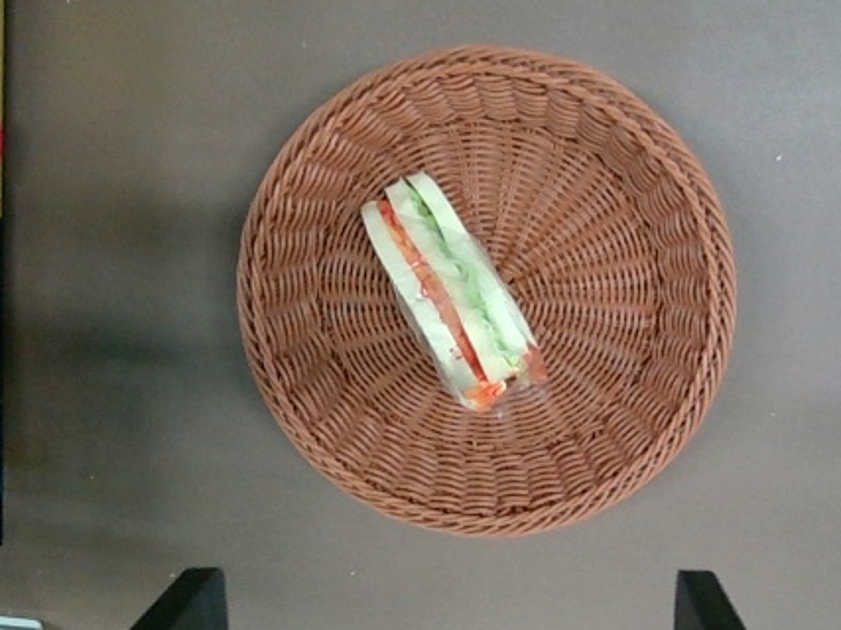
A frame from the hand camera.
object width the basket at (668,251) - 292 mm
the sandwich at (450,292) distance from viewpoint - 406 mm
measured depth of the basket at (668,251) - 469 mm
